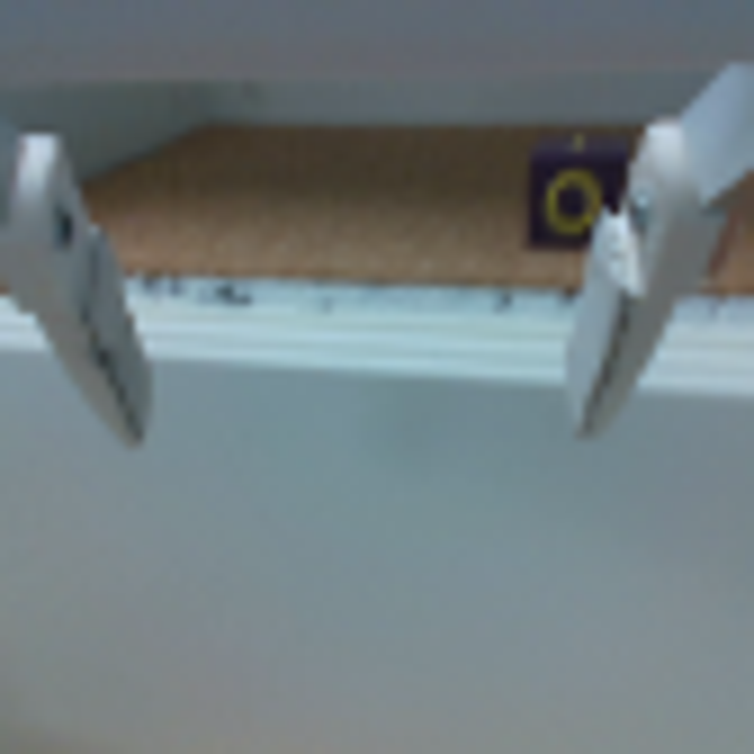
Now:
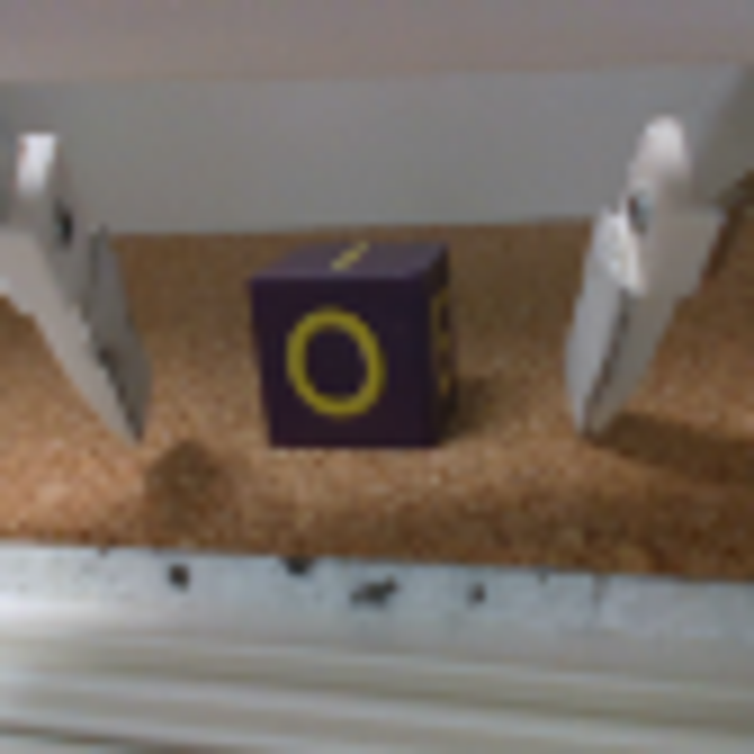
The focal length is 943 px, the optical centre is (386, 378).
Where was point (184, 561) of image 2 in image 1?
[509, 292]
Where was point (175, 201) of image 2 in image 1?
[342, 96]
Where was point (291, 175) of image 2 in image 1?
[434, 78]
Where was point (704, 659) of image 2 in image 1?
out of view
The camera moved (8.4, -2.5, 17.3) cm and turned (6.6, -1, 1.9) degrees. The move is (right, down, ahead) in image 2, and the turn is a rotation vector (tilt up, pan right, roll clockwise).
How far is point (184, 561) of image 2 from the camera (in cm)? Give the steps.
Match in image 1: (509, 292)
Lens distortion: small
Corrected for the turn = (509, 292) rotated by (-6.6, 1, -1.9) degrees = (524, 396)
Shift in x = 524 - 184 = 340 px
Pixels from centre = 524 - 386 = 138 px
Depth = (focal length * move right - pixels from centre * move ahead) / shift = (943 * 8.4 - 138 * 17.3) / 340 = (7921.2 - 2387.4) / 340 = 5533.8 / 340 = 16.3 cm
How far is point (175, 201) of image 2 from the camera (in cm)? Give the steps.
Match in image 1: (342, 96)
Lens distortion: small
Corrected for the turn = (342, 96) rotated by (-6.6, 1, -1.9) degrees = (352, 212)
Shift in x = 352 - 175 = 177 px
Pixels from centre = 352 - 386 = -34 px
Depth = (focal length * move right - pixels from centre * move ahead) / shift = (943 * 8.4 - (-34) * 17.3) / 177 = (7921.2 - (-588.2)) / 177 = 8509.4 / 177 = 48.1 cm
